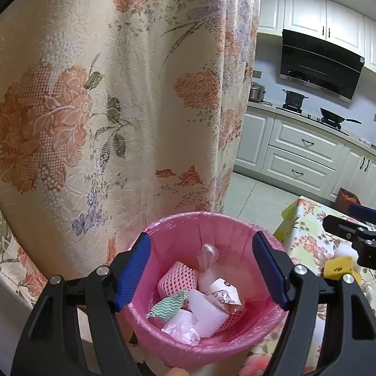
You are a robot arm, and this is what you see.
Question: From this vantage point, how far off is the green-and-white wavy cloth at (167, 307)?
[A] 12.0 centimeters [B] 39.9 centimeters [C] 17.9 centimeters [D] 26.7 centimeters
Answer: D

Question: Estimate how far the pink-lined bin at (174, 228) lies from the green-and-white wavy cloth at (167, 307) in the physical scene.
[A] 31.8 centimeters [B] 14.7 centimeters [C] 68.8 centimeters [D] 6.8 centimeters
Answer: B

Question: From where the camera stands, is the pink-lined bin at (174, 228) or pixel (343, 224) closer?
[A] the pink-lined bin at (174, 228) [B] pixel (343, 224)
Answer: B

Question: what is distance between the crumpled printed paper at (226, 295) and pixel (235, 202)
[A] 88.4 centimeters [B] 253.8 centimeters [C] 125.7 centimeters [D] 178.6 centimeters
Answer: C

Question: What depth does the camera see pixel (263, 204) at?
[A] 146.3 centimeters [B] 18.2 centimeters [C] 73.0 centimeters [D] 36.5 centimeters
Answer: A

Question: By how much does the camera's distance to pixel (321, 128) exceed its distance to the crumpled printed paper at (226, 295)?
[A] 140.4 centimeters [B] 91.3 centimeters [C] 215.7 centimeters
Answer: B

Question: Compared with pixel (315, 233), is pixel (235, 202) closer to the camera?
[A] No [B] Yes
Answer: A

